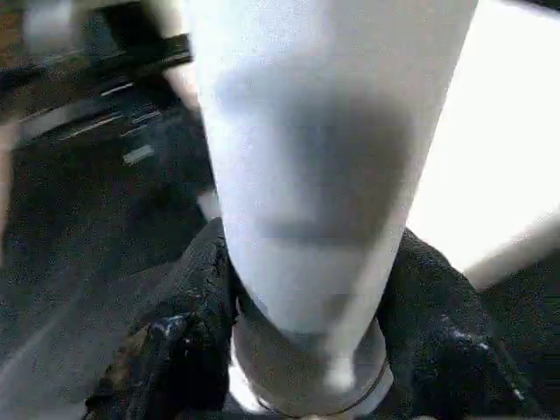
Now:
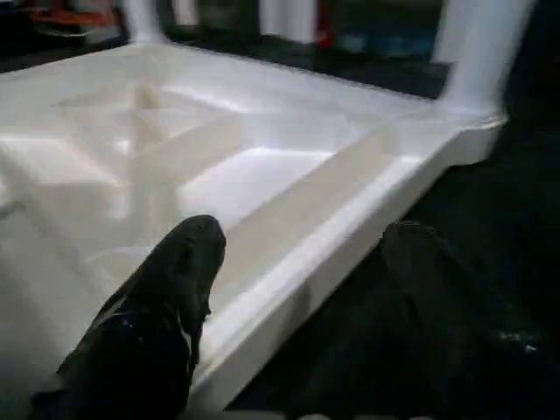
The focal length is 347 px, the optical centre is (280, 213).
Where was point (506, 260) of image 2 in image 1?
out of view
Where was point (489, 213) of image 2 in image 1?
out of view
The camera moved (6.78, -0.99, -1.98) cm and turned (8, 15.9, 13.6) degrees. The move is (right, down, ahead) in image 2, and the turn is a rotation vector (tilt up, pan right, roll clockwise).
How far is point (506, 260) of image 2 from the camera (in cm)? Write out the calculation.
Same point in image 1: out of view, so can't triangulate
Estimated depth ≈ 23.6 cm
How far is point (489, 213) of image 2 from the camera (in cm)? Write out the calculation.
Same point in image 1: out of view, so can't triangulate
Estimated depth ≈ 27.6 cm
